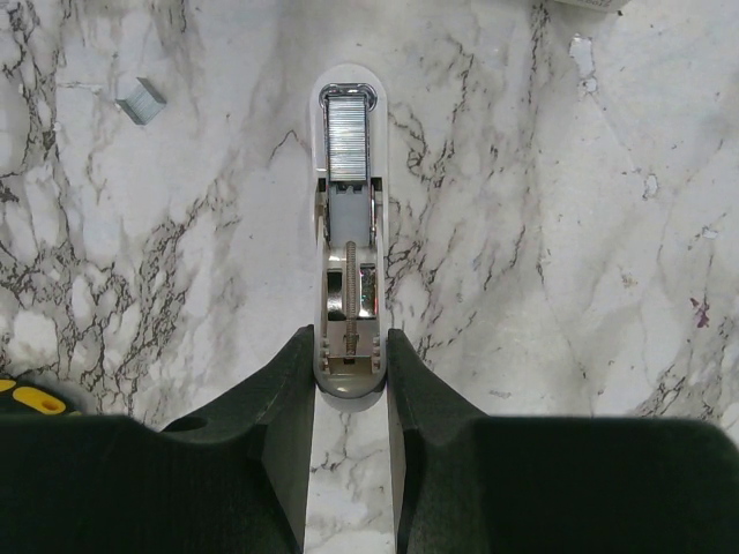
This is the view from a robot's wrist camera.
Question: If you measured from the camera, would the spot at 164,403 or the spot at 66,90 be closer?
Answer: the spot at 66,90

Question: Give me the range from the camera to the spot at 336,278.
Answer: 15.7 centimetres

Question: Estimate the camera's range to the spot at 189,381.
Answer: 21.1 centimetres

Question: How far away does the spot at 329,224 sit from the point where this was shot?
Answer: 15.9 centimetres

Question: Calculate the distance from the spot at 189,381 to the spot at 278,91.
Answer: 13.5 centimetres

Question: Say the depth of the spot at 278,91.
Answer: 16.6 centimetres

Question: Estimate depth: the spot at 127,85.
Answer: 16.9 centimetres

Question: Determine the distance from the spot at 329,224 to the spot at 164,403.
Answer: 13.0 centimetres

